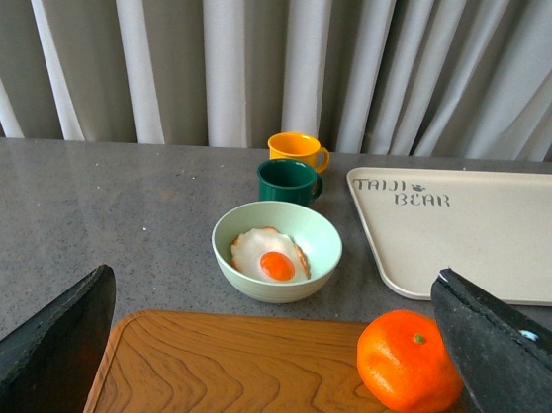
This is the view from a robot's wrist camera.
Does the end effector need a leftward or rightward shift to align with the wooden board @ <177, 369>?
left
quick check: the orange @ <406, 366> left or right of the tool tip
right
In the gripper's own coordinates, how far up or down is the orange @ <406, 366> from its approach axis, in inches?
6.7 in down
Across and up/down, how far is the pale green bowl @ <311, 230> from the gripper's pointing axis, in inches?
3.0 in to the right and 7.3 in down
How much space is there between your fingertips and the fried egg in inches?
12.4 in
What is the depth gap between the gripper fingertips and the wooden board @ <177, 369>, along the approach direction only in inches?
5.1 in
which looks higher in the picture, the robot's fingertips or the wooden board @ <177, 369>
the robot's fingertips
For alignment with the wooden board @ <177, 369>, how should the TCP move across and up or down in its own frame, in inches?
2.2 in to the left and 8.4 in down
